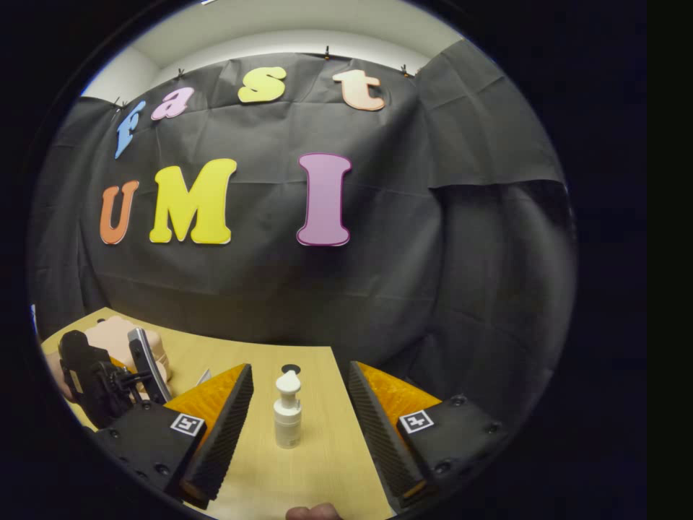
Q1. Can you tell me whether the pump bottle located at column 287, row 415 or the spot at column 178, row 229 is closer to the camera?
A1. Pretty sure it's the pump bottle located at column 287, row 415.

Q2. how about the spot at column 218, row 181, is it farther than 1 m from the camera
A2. No.

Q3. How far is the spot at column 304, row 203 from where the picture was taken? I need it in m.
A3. Somewhere near 0.733 m.

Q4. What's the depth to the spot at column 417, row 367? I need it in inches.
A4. The depth is 34.8 in.

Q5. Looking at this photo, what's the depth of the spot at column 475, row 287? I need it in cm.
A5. It's roughly 72.6 cm from the lens.

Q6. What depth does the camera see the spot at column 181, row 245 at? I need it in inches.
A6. Estimated at 27.1 in.

